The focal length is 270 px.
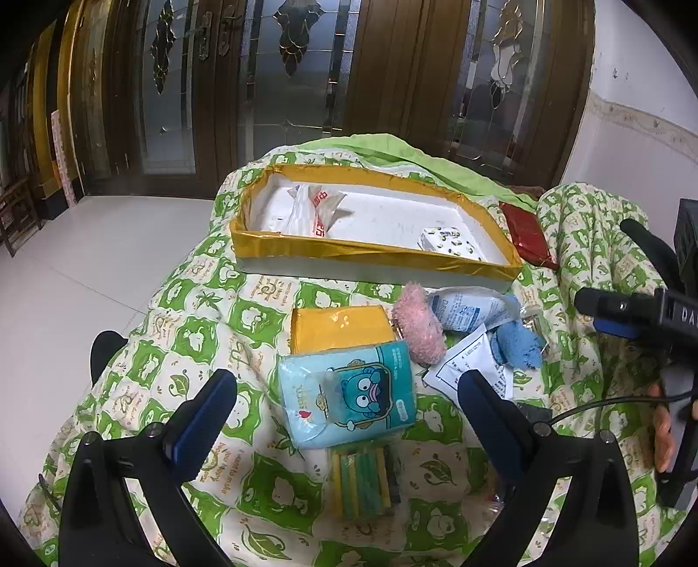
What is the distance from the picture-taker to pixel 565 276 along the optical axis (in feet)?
0.91

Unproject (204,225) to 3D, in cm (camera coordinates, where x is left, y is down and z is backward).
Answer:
(68.9, -32.6, -112.4)

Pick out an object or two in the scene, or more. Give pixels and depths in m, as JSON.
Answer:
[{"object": "small lemon-print pack", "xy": [447, 242], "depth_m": 0.279}, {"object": "yellow-rimmed white tray", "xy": [375, 255], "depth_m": 0.220}, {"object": "pink fuzzy pouch", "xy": [419, 325], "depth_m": 0.175}, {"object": "yellow pack", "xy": [340, 325], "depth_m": 0.187}, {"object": "teal cartoon tissue pack", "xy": [349, 397], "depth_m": 0.143}, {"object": "red packet", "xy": [526, 236], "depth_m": 0.349}]

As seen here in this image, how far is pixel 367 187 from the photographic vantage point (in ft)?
1.21

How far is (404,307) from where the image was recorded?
18.5 centimetres

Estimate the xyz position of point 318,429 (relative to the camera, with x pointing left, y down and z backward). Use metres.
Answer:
(0.017, 0.076, -0.136)

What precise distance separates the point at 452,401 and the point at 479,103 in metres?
1.13

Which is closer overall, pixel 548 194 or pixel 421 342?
pixel 421 342

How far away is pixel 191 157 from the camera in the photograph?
1.15m

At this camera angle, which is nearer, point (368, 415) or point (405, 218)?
point (368, 415)

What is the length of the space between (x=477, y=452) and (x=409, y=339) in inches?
3.89

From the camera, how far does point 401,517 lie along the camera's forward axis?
114 mm

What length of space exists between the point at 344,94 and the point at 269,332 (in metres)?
1.08

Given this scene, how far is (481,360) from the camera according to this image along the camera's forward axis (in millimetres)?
186

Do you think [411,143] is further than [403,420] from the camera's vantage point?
Yes

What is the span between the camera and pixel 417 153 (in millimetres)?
485

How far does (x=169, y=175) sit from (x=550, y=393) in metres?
1.82

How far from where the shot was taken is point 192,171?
3.970 ft
